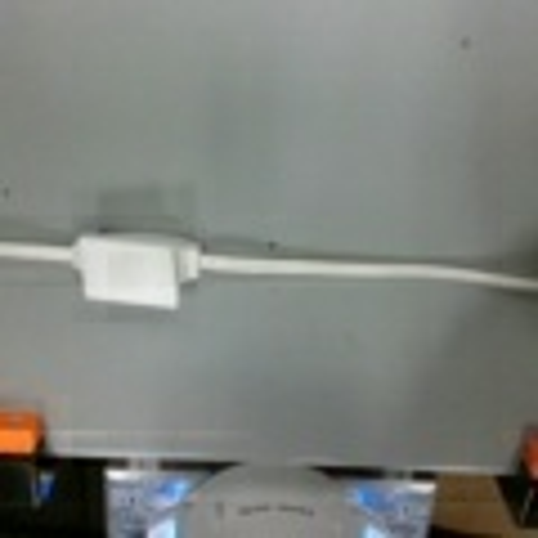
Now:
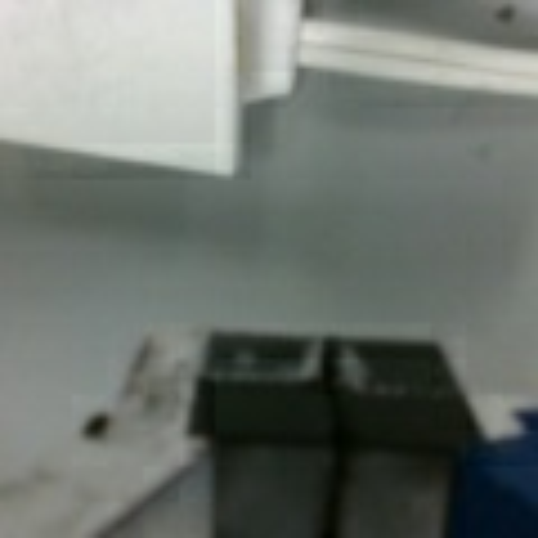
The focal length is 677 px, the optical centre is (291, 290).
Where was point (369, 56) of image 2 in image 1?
[223, 264]
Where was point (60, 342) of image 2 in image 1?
[114, 373]
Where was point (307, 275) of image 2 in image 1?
[215, 340]
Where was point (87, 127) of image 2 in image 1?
[128, 295]
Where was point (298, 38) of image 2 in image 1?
[198, 259]
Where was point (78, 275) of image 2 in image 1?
[122, 344]
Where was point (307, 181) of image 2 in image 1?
[210, 303]
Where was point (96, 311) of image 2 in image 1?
[129, 359]
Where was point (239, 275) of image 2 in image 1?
[187, 341]
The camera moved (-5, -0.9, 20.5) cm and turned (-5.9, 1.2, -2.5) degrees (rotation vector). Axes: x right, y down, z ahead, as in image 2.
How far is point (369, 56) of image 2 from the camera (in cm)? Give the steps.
Same point in image 1: (223, 264)
Lens distortion: small
Corrected for the turn = (223, 264) rotated by (5.9, -1.2, 2.5) degrees = (211, 190)
Shift in x = 211 - 369 = -158 px
Pixels from centre = 211 - 291 = -80 px
Depth = (focal length * move right - pixels from centre * move ahead) / shift = (677 * (-5) - (-80) * 20.5) / (-158) = (-3385 - (-1640)) / (-158) = -1745 / (-158) = 11.0 cm
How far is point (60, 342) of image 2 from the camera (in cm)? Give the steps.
Same point in image 1: (114, 373)
Lens distortion: small
Corrected for the turn = (114, 373) rotated by (5.9, -1.2, 2.5) degrees = (98, 295)
Shift in y = 295 - 342 = -47 px
Pixels from centre = 295 - 290 = 5 px
Depth = (focal length * move down - pixels from centre * move ahead) / shift = (677 * (-0.9) - 5 * 20.5) / (-47) = (-609.3 - 102.5) / (-47) = -711.8 / (-47) = 15.1 cm
